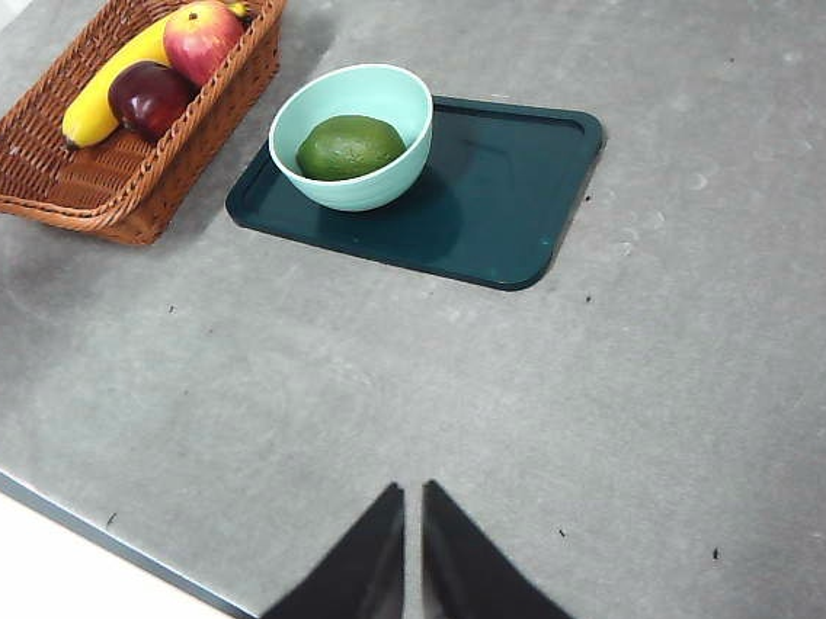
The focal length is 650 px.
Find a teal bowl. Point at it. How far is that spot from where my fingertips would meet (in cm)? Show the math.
Where the fingertips would meet: pixel (415, 504), depth ≈ 12.3 cm
Teal bowl: pixel (352, 193), depth ≈ 44.9 cm
Forward = object depth - fingertip depth = 44.9 - 12.3 = 32.6 cm
Right of the fingertips ≈ -4.0 cm
Down from the fingertips ≈ -13.4 cm
Distance = √(forward² + right² + down²) = √(32.6² + (-4.0)² + (-13.4)²) = 35.5 cm
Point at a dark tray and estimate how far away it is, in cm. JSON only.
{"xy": [500, 191], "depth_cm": 47.6}
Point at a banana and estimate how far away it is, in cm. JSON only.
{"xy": [112, 71], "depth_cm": 57.2}
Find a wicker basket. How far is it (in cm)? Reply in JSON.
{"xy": [80, 175], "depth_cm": 58.4}
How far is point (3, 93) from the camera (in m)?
0.706
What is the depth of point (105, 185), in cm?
57.0
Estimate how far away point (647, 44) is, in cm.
52.5
